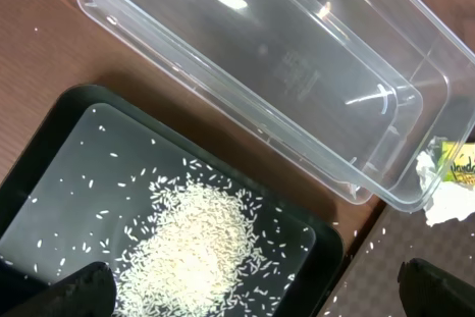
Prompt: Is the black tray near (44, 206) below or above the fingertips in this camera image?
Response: The black tray near (44, 206) appears above the fingertips in the camera image.

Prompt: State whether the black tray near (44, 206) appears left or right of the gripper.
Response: Left!

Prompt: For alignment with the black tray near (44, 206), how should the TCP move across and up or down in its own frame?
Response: You'd move 17.5 centimetres left and 8.2 centimetres down.

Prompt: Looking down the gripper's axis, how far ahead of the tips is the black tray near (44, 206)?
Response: That'd be 15.9 centimetres.

